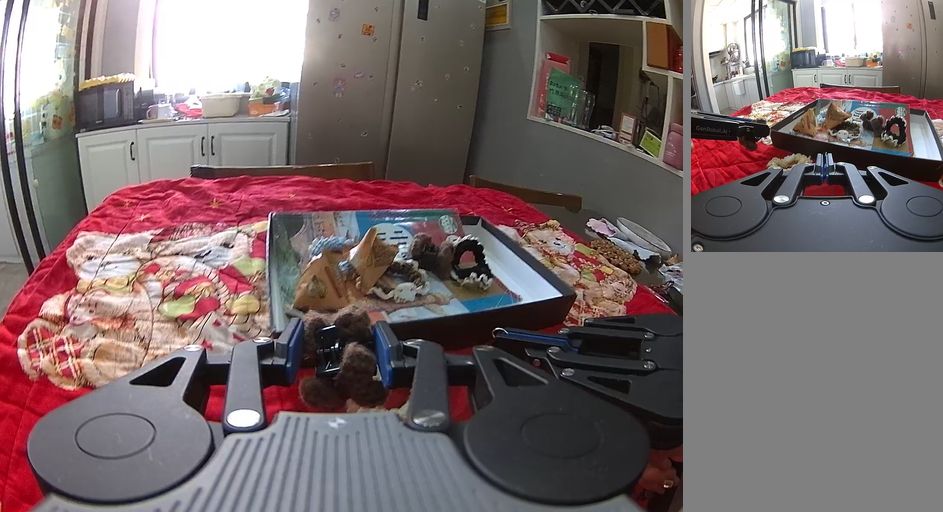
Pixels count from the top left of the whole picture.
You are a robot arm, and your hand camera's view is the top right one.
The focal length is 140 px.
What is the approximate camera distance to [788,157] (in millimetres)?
238

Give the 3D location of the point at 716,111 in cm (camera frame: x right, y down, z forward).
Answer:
(-104.4, -14.4, 122.4)

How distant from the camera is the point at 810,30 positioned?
2.05m

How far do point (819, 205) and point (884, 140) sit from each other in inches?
9.19

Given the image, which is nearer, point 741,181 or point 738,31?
point 741,181

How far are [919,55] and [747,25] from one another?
3.82m

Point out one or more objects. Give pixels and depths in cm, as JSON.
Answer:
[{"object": "beige scrunchie", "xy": [788, 160], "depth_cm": 23.3}]

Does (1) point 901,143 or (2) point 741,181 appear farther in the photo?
(1) point 901,143

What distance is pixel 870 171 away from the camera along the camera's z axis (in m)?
0.08

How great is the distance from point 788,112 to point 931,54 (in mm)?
1334

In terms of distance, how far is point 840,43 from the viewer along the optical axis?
2.02 m

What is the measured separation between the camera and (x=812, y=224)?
0.141 feet

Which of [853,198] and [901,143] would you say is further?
[901,143]

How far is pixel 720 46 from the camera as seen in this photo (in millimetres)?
2762

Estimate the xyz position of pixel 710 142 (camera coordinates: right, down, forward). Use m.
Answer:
(-0.297, 0.048, 0.319)

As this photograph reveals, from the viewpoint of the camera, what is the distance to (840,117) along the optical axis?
0.29 m

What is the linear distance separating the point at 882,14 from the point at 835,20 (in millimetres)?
1199

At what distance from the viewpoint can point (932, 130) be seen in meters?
0.22
